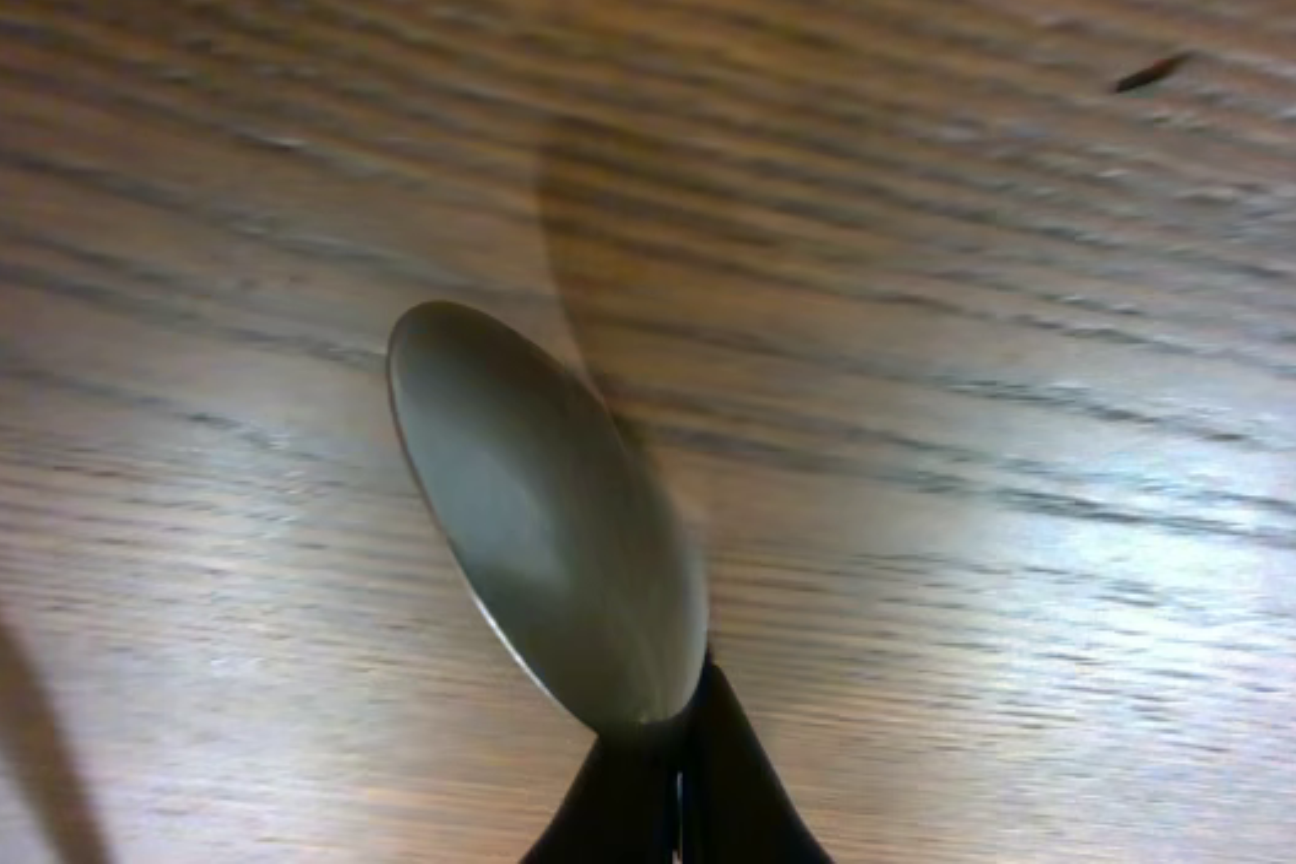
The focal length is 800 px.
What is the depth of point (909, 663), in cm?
9.4
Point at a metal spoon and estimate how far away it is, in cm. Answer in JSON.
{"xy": [580, 568], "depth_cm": 8.0}
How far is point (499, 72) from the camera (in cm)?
6.1
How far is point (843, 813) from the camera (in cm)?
10.9
